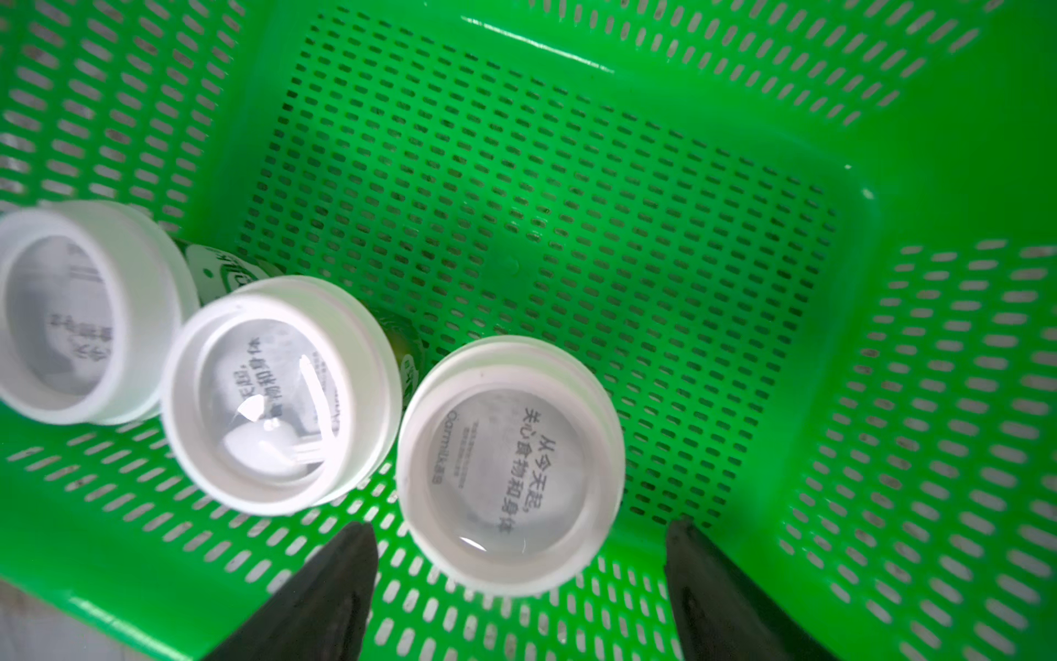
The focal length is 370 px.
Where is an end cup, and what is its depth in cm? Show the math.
Position in the image: (510, 463)
Edge pixels: (397, 462), (625, 470)
Size in the image = √((625 − 397)² + (470 − 462)²) = 228 px
Physical size ≈ 6.5 cm
Distance from the camera = focal length × physical size ÷ size in the image = 370 × 6.5 ÷ 228 = 10.5 cm
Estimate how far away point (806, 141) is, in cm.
16.6
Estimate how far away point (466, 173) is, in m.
0.181
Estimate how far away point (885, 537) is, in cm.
13.3
